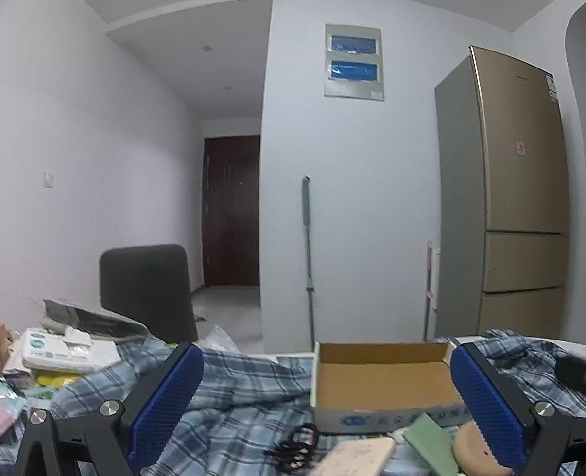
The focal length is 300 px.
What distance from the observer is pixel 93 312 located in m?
0.44

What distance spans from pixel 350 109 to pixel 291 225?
2.263ft

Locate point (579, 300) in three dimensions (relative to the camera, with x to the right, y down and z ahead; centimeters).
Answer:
(153.6, 31.1, 102.6)

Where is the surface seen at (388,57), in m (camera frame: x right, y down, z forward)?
(0.510, -1.047, 1.422)

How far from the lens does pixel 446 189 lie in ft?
4.49

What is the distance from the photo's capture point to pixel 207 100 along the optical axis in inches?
134.21

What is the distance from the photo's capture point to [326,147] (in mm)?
1477

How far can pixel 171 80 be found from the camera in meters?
2.69

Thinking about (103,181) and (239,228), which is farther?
(239,228)

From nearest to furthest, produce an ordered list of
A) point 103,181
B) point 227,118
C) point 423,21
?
point 423,21 → point 103,181 → point 227,118

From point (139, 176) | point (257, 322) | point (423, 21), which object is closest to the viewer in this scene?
point (423, 21)

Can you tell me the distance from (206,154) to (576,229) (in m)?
4.30

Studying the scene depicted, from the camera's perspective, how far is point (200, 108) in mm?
3641

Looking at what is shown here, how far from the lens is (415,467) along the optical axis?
0.20 metres

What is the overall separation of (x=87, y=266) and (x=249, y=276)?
2.63 m

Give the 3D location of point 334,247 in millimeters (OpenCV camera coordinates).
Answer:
(206, 50, 1495)

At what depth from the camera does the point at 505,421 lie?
2.21 inches

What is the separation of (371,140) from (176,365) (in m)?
1.54

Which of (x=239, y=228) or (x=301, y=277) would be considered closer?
(x=301, y=277)

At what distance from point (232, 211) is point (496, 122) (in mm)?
3616

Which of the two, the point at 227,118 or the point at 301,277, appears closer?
the point at 301,277

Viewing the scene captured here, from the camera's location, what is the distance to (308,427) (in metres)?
0.29

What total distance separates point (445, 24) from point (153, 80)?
258.0cm
